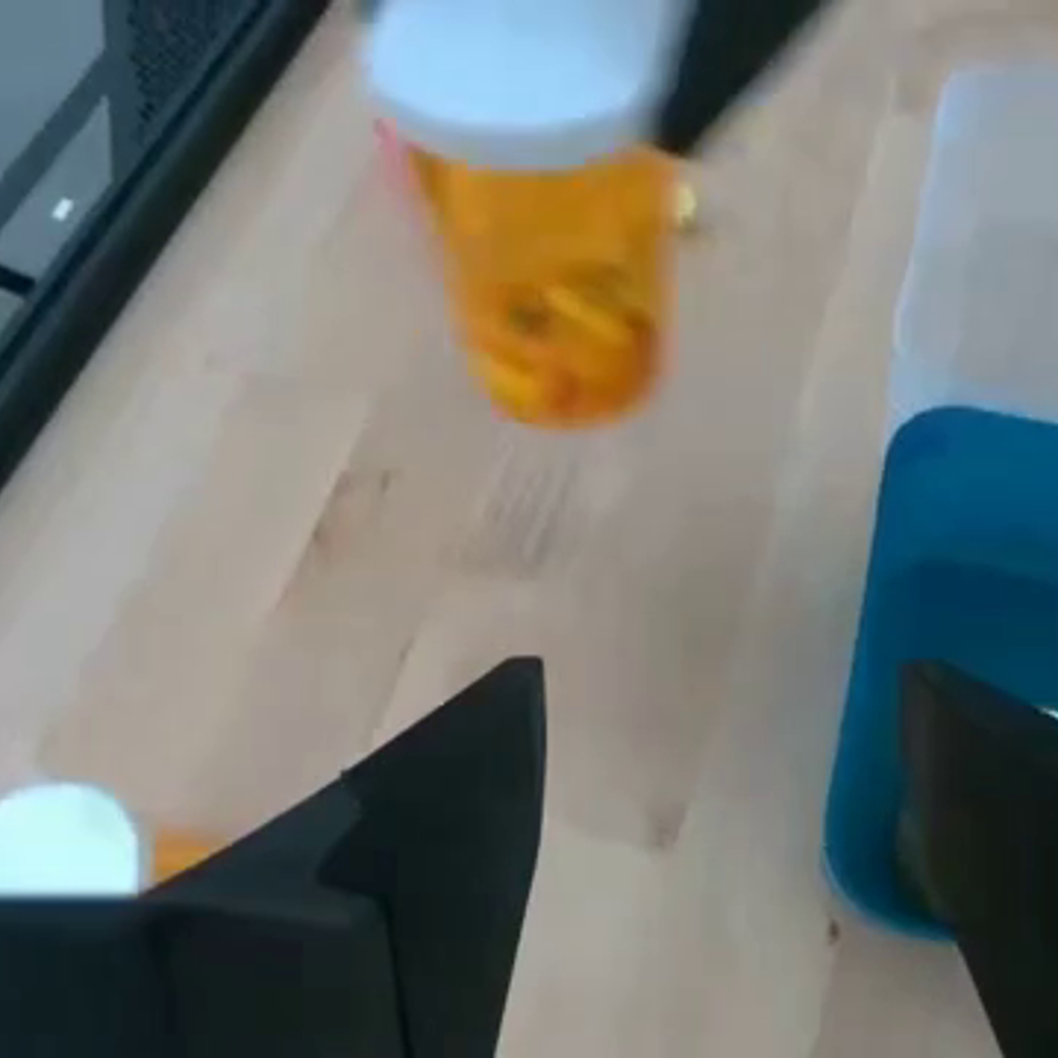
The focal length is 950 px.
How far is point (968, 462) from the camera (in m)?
0.25
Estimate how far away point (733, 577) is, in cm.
29.4
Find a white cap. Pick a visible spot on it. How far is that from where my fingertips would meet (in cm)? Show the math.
Where the fingertips would meet: pixel (727, 703), depth ≈ 11.0 cm
White cap: pixel (518, 83), depth ≈ 11.7 cm
Ahead = object depth - fingertip depth = 11.7 - 11.0 = 0.7 cm
Right of the fingertips ≈ -2.5 cm
Down from the fingertips ≈ -7.5 cm
Distance = √(ahead² + right² + down²) = √(0.7² + (-2.5)² + (-7.5)²) = 7.9 cm
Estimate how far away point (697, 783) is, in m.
0.27
